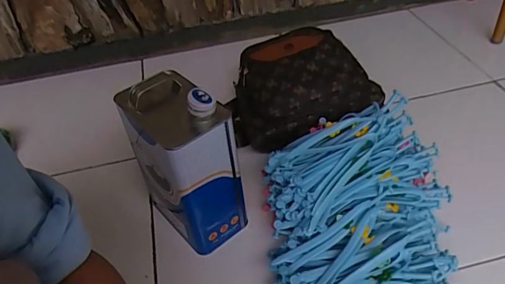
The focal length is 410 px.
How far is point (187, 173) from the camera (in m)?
0.587
